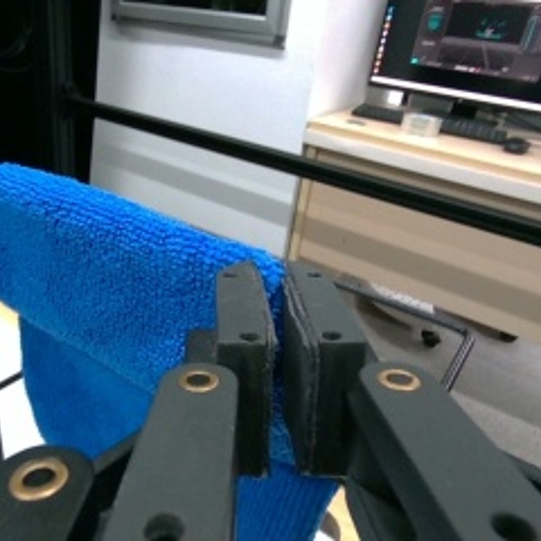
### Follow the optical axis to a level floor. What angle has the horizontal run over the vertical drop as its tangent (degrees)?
60°.

